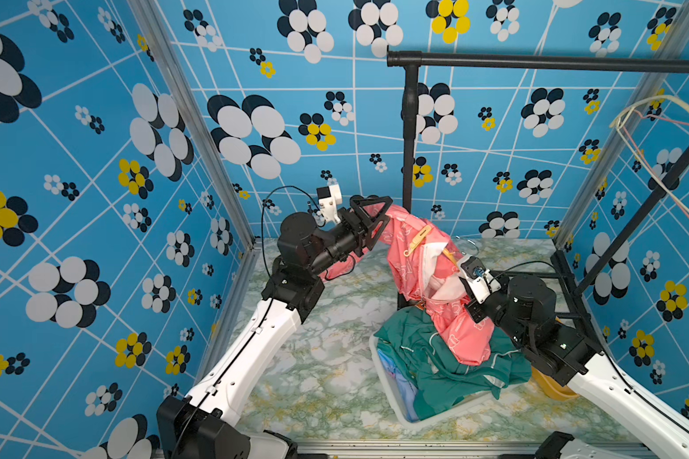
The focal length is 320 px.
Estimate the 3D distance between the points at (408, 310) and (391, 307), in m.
0.171
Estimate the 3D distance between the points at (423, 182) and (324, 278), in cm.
60.5
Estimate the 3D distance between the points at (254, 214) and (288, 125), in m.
0.381
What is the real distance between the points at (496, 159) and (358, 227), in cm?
65.7
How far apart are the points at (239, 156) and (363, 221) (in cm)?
65.3
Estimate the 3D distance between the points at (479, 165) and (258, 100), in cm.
67.1
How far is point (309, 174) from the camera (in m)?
1.058
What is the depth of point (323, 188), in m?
0.632
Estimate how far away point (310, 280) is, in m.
0.544
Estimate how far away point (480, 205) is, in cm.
116.2
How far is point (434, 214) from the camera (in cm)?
118.7
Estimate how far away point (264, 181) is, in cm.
107.1
